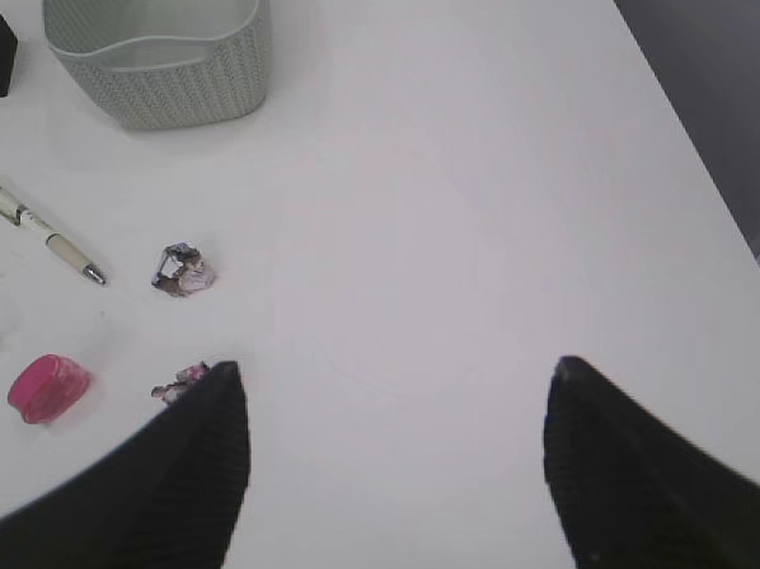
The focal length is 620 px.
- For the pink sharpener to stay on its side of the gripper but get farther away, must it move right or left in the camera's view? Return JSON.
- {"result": "left"}
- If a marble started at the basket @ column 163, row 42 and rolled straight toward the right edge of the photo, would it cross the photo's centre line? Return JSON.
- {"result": "yes"}
